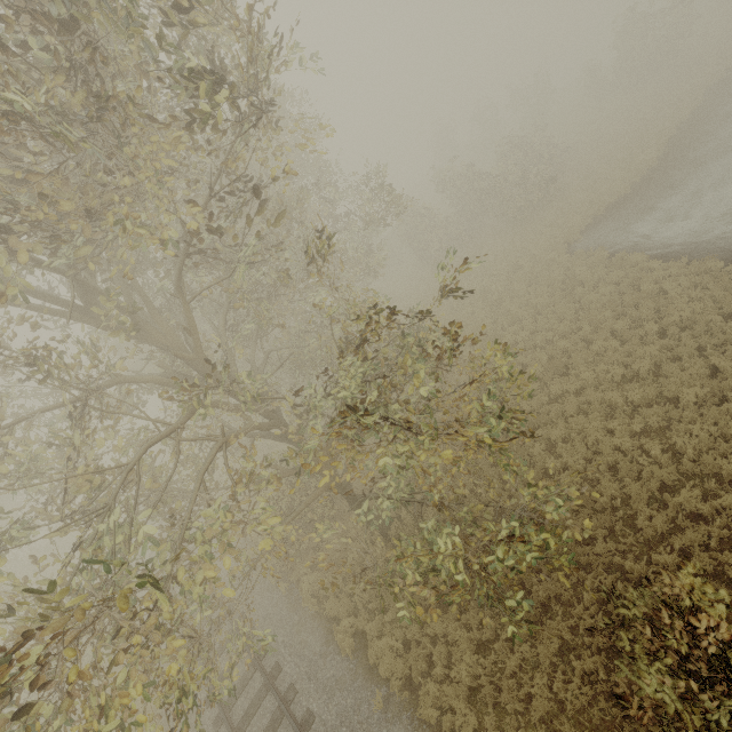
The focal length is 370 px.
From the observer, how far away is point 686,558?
6.24 meters

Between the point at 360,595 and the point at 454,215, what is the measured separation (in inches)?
1045

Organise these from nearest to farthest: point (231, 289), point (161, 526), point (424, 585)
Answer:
point (161, 526), point (424, 585), point (231, 289)

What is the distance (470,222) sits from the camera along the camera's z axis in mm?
28797

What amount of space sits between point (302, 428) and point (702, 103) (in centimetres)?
3356

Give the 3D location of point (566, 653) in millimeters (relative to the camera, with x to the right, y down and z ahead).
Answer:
(4700, 6736, 8570)

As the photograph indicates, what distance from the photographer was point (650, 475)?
32.9 ft

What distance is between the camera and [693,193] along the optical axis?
18.0 m

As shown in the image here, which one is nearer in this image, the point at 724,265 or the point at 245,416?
the point at 245,416

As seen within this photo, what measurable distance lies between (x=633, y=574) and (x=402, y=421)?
7.32 meters

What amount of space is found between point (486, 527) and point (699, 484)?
5.92 meters

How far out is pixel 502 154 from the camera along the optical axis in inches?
1125

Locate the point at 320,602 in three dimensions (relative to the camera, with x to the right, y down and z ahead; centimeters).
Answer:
(-166, 867, 1344)

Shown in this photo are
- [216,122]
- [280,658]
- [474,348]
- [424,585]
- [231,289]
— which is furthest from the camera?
[474,348]

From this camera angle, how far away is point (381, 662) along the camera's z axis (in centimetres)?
1022

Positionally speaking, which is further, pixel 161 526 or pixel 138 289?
pixel 138 289

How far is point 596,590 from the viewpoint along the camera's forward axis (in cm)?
898

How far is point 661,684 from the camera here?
5.25 metres

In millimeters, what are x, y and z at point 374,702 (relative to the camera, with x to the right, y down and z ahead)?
(218, 8549, 9289)

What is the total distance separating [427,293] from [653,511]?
66.9 ft
